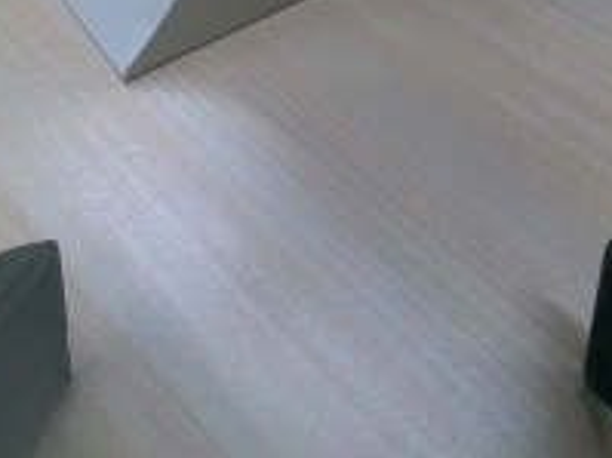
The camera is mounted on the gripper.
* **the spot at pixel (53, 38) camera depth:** 14 cm
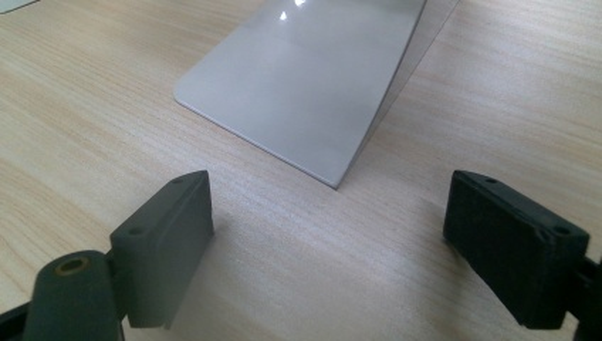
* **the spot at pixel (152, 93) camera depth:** 14 cm
